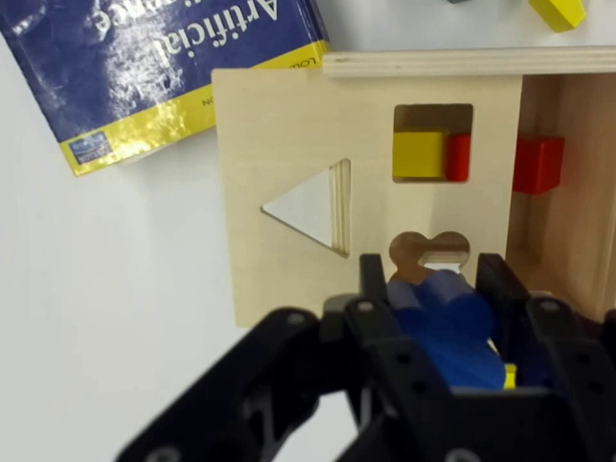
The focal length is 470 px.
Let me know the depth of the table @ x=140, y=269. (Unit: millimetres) 400
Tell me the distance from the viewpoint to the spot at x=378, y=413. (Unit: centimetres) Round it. 9
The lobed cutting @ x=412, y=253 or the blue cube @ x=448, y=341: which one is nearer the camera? blue cube
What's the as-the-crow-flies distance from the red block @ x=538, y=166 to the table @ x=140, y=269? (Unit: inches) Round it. 12
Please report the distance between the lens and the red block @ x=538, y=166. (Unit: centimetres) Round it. 26
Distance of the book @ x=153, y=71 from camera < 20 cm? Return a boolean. false
